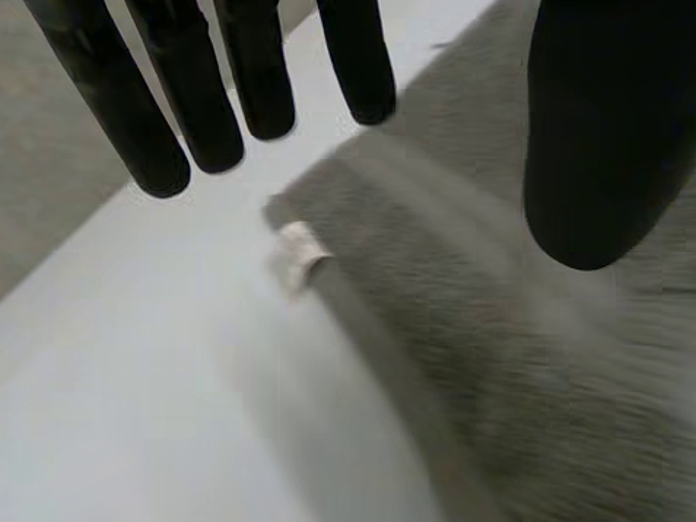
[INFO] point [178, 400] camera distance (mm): 325
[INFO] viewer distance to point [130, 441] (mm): 325
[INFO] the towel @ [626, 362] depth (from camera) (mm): 202
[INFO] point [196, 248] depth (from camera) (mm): 422
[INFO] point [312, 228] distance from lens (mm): 353
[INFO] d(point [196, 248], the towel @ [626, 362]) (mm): 307
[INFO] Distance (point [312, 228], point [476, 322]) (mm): 139
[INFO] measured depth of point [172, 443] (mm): 304
